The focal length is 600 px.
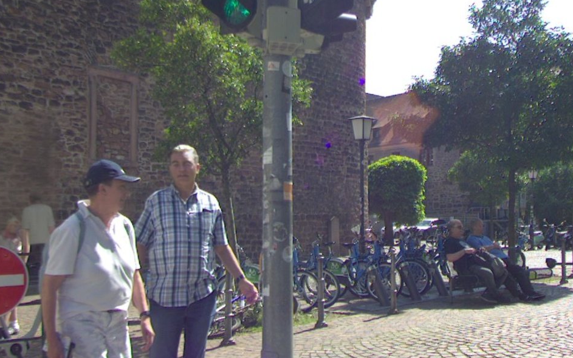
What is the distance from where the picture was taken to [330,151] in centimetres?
2169

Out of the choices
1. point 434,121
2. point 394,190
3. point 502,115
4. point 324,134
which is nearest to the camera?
point 502,115

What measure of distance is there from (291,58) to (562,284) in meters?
9.58

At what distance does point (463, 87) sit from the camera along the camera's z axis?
12.7m

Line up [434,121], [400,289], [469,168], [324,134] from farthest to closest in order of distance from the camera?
[469,168] > [324,134] > [434,121] > [400,289]

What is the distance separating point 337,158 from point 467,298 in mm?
12673

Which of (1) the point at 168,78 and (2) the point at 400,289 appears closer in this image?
(1) the point at 168,78

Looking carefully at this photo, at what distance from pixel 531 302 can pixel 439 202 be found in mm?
52711

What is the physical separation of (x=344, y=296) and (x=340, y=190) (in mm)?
11420

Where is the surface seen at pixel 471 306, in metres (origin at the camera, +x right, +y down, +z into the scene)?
(2.74, 1.80, 8.82)

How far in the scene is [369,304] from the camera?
9.21 meters

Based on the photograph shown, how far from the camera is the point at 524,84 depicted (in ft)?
42.1

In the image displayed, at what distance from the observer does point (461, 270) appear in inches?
376

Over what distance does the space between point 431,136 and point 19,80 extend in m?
9.31

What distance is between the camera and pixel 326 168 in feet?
70.6

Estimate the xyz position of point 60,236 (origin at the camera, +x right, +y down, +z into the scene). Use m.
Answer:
(-1.12, 0.27, 2.97)

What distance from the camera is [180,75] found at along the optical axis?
7.14m

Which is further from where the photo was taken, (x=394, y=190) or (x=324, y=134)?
(x=394, y=190)

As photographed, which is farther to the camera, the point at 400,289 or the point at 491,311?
the point at 400,289

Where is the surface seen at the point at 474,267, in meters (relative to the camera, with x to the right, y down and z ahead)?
(2.87, 1.31, 9.15)

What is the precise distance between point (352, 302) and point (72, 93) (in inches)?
347

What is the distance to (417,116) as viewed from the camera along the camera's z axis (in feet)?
47.7

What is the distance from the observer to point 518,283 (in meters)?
9.32
